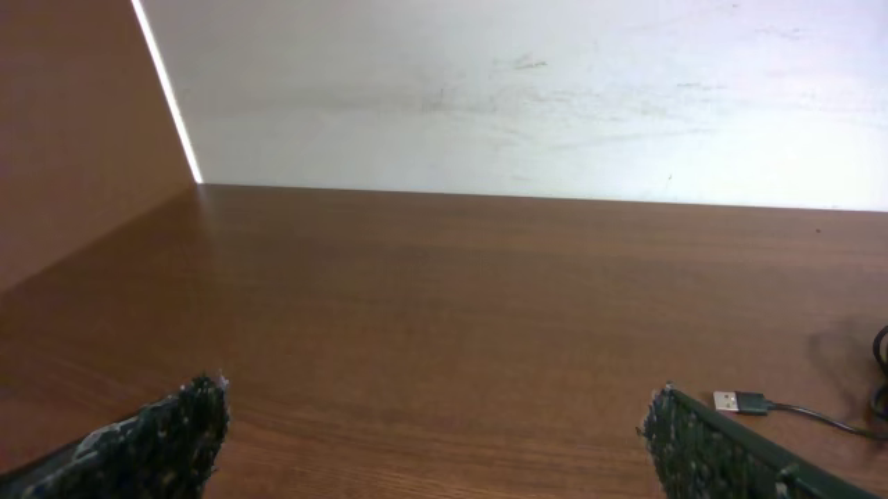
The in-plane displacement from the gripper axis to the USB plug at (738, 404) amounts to 20 centimeters to the right and 15 centimeters down.
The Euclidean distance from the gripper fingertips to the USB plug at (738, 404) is 29 centimeters.
